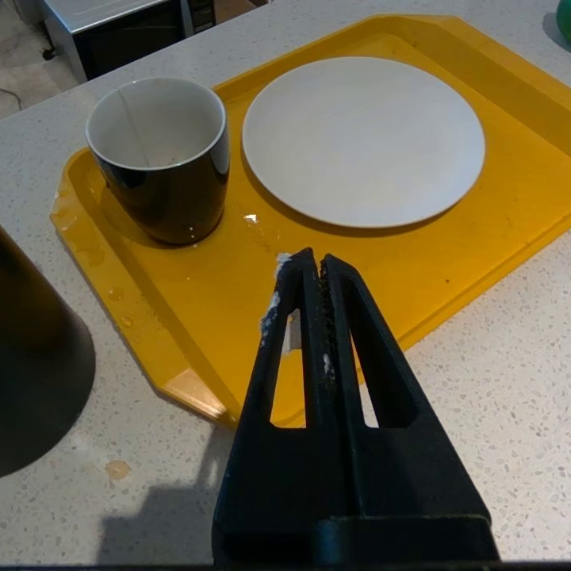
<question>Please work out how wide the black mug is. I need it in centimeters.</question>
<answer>Best guess: 8.4 cm.</answer>
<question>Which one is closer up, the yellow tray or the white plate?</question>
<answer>Closer: the yellow tray</answer>
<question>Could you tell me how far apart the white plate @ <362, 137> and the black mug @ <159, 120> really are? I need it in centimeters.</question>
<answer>Around 18.1 cm, point to point.</answer>
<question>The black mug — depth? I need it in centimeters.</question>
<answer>Estimated at 37.3 cm.</answer>
